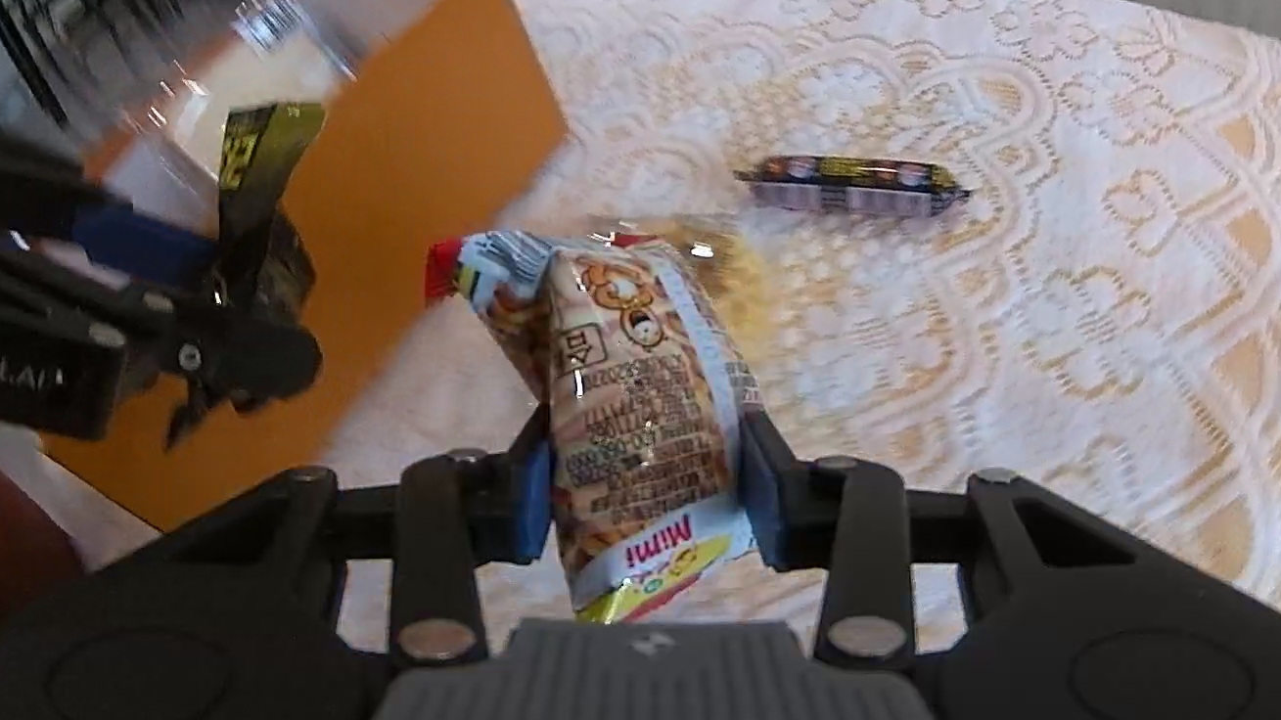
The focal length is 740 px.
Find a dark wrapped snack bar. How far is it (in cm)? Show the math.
Location: (852, 186)
Edges: (736, 177), (970, 193)
Span in the image = sqrt((970 - 736)^2 + (193 - 177)^2) = 235 px
Physical span ≈ 10.4 cm
Distance = focal length * physical span / span in the image = 740 * 10.4 / 235 = 32.7 cm
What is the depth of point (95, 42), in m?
2.875
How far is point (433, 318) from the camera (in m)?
0.344
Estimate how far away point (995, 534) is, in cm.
7.3
